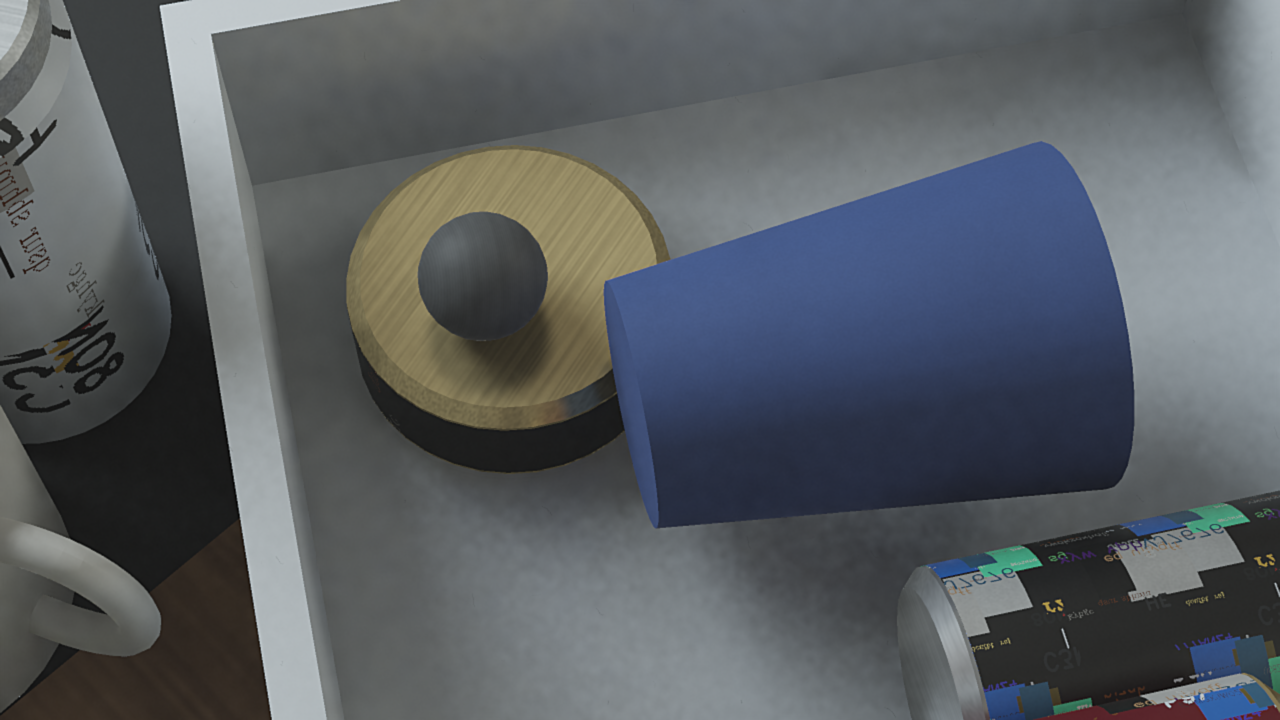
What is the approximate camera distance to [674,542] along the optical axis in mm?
581

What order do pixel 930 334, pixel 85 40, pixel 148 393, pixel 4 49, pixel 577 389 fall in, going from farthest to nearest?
pixel 85 40, pixel 148 393, pixel 577 389, pixel 930 334, pixel 4 49

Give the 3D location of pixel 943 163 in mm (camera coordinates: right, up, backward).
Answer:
(86, 56, -636)

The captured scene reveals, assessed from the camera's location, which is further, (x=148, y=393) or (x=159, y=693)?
(x=148, y=393)

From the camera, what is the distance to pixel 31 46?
0.478 m

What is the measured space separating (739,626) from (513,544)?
6.2cm

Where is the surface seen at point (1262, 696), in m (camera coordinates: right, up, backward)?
(0.130, -0.070, -0.466)

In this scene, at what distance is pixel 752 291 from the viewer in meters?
0.512

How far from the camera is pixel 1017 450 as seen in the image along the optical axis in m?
0.515

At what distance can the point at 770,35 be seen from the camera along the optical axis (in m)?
0.623

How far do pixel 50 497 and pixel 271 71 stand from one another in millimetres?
124

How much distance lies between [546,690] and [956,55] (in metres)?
0.227

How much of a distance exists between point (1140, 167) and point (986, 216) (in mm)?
138

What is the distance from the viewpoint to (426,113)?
619mm

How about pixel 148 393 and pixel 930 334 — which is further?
pixel 148 393

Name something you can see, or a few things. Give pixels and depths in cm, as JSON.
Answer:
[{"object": "can", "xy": [525, 373], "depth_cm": 56.4}, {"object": "ball", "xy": [482, 276], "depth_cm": 54.2}]

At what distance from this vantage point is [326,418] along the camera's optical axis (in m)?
0.597

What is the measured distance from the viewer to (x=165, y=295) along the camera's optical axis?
0.603 meters
